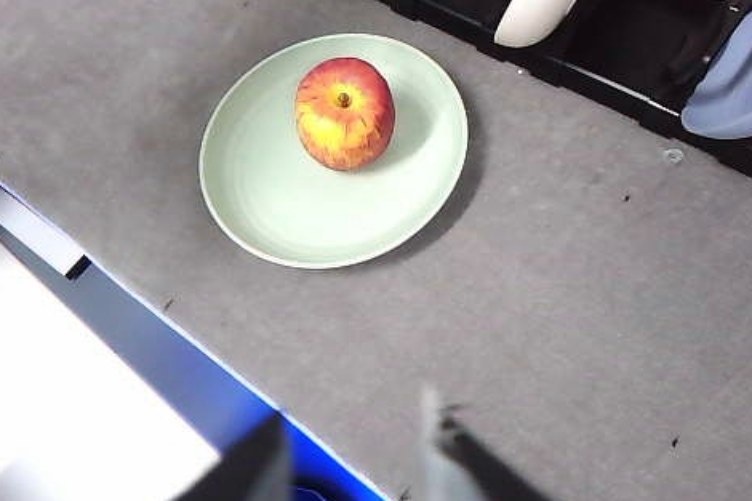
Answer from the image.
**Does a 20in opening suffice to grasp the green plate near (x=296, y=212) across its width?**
Yes.

